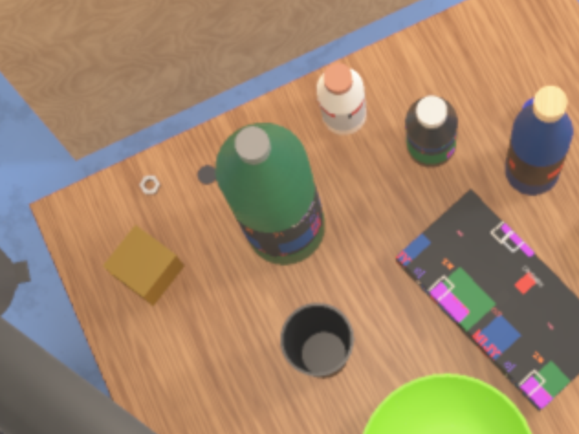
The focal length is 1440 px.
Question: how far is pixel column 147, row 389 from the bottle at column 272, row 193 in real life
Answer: Estimated: 1.1 feet.

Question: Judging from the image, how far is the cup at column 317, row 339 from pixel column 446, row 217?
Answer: They're about 0.6 feet apart.

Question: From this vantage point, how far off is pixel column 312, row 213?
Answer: Maybe 4.7 feet.

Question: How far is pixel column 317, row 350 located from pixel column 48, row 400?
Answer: Estimated: 2.4 feet.

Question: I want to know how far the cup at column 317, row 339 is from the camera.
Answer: That's 5.0 feet.

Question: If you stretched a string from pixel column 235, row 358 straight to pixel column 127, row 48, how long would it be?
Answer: Approximately 2.3 feet.

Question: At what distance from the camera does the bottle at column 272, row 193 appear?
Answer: 4.3 feet.

